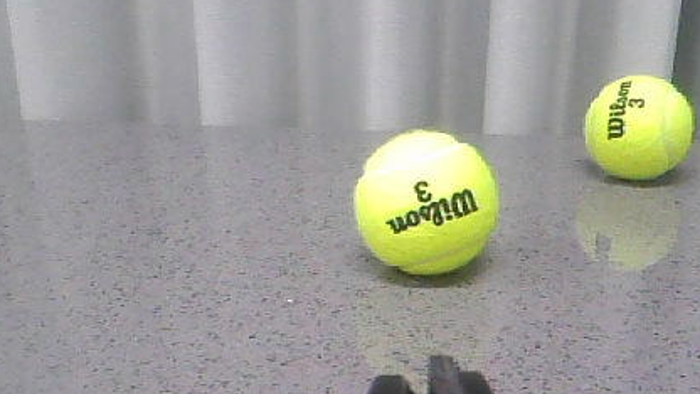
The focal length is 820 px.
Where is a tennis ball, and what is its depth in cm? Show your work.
Pixel: (426, 202)
Edge pixels: (426, 130), (426, 275)
Apparent span = 275 - 130 = 145 px
Real span ≈ 6.7 cm
Depth = focal length × real span / apparent span = 820 × 6.7 / 145 = 37.9 cm
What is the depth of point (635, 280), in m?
0.397
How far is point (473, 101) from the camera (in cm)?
67.5
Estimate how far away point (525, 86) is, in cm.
66.0
